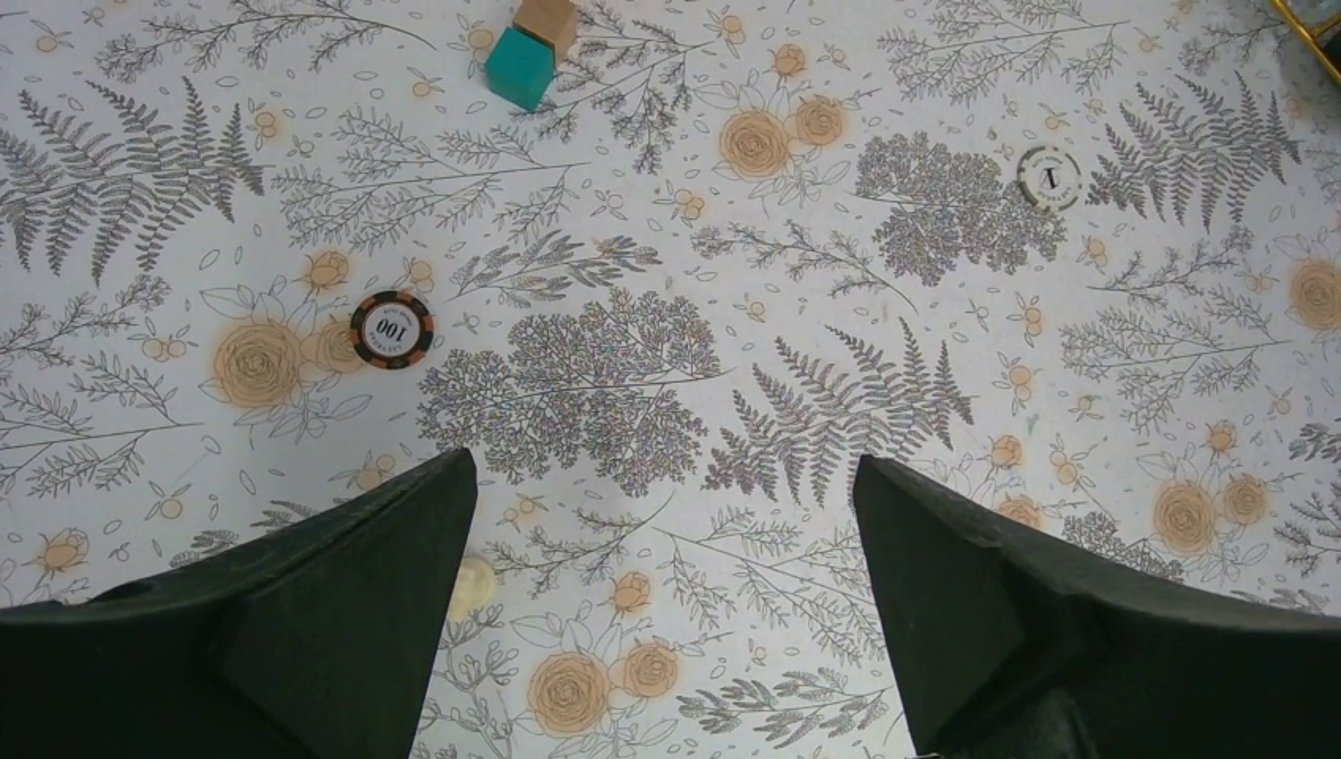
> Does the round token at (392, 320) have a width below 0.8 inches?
No
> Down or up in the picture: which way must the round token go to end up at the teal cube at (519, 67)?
Up
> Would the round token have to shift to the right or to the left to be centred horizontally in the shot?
Right
